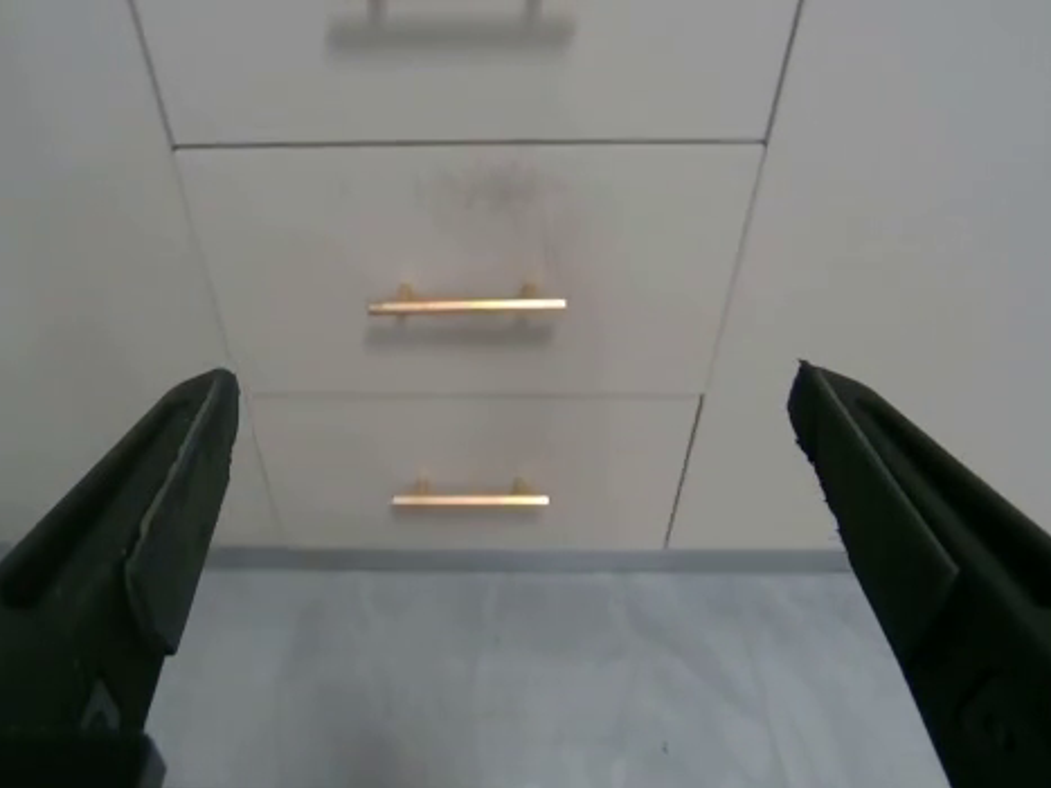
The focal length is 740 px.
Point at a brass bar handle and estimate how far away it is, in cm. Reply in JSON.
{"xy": [520, 496], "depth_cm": 74.5}
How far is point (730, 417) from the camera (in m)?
0.68
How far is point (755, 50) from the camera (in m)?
0.45
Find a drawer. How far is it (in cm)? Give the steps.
Pixel: (439, 68)
Edges: (156, 72), (777, 72)
Size in pixels = 777 - 156 = 621 px
Physical size ≈ 39.3 cm
Depth = focal length * physical size / size in pixels = 740 * 39.3 / 621 = 46.8 cm
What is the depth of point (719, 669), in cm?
75.8
